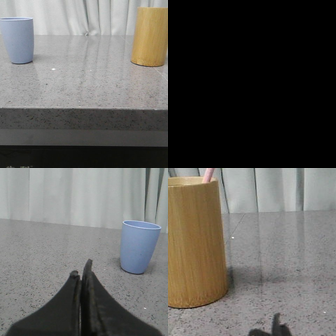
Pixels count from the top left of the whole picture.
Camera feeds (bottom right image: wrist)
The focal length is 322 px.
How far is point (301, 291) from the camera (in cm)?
37.6
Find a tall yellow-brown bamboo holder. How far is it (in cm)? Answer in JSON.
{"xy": [185, 242], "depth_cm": 32.2}
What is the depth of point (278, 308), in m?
0.340
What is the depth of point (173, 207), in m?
0.309
